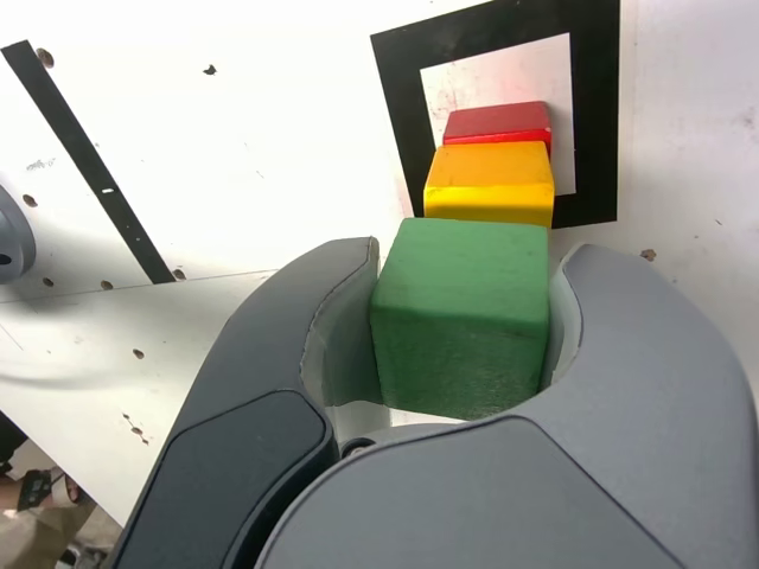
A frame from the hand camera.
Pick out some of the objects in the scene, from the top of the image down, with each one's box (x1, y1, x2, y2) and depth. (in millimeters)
1. red block: [444, 102, 551, 155], 179 mm
2. yellow block: [425, 141, 554, 228], 145 mm

